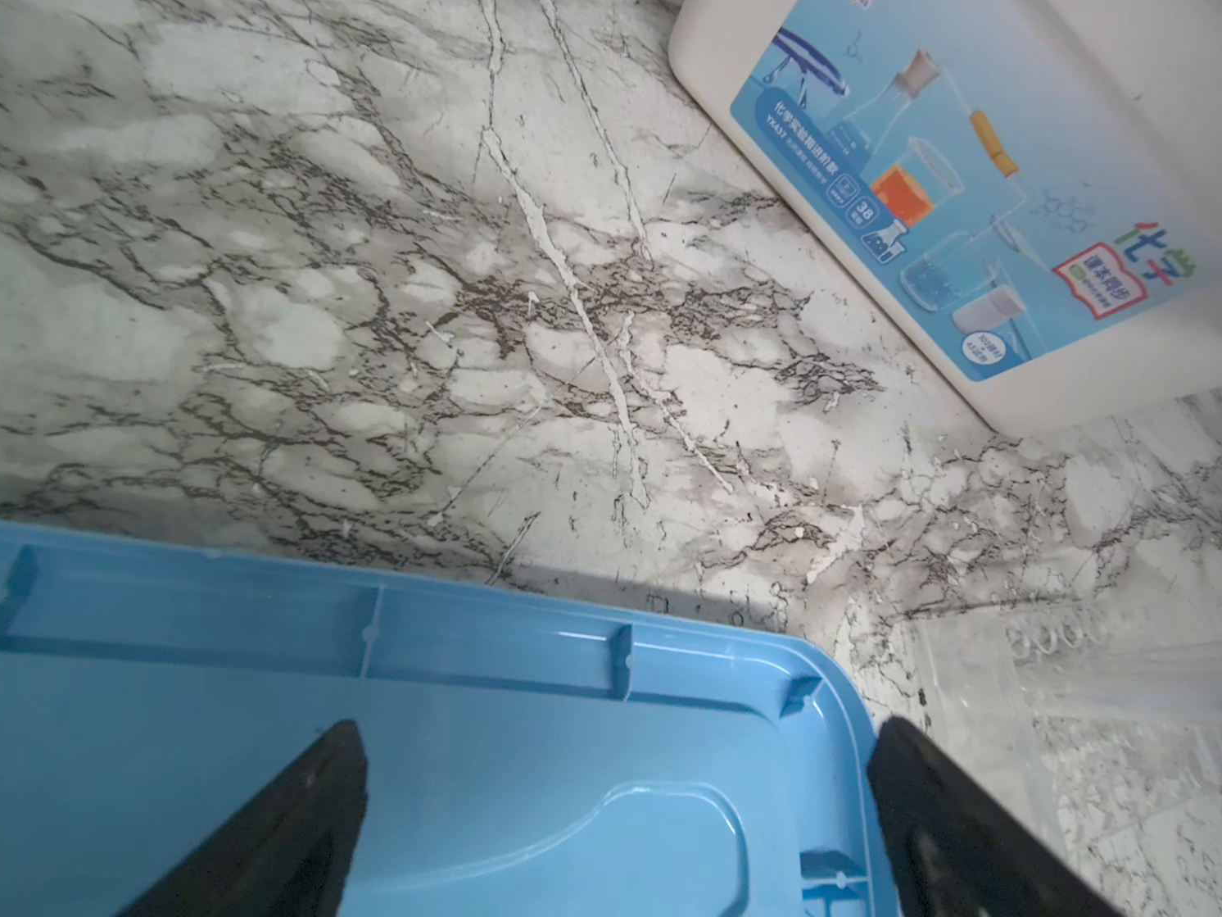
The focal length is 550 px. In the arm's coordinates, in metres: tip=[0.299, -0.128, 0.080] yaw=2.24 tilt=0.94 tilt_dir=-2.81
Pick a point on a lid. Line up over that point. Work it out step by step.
Lid: pixel (61, 689)
Where the gripper would land: (507, 729)
Gap right in the picture ≈ -0.099 m
Gap up in the picture ≈ 0.011 m
Picture right, in the arm's axes = (cos(yaw), sin(yaw)) = (cos(2.24), sin(2.24)) = (-0.620, 0.784)
Picture up, in the arm's axes = (-sin(yaw), cos(yaw)) = (-0.784, -0.620)
Move = gap right × picture right + gap up × picture up = -0.099 × (-0.620, 0.784) + 0.011 × (-0.784, -0.620) = (0.053, -0.084) m
Target = tip + move = (0.299, -0.128) + (0.053, -0.084) = (0.352, -0.212) m
Length of the move = √(0.053² + (-0.084)²) = 0.099 m
Already lined up (within 0.02 m)? 0.099 ≥ 0.02, so no
